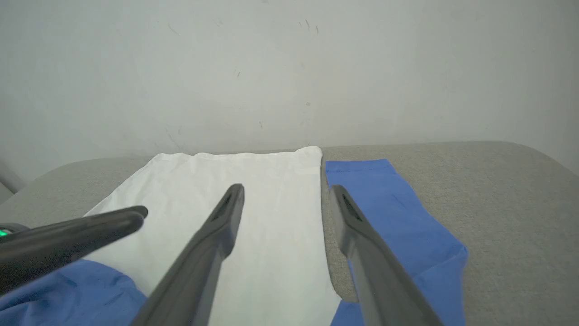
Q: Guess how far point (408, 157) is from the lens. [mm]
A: 386 millimetres.
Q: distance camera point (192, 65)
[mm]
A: 502 millimetres.
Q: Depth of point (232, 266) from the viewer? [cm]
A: 23.7 centimetres.
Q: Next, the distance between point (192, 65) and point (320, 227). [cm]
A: 45.7 centimetres.
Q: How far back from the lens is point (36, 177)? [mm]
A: 767 millimetres.
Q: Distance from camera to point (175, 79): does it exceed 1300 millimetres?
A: No.
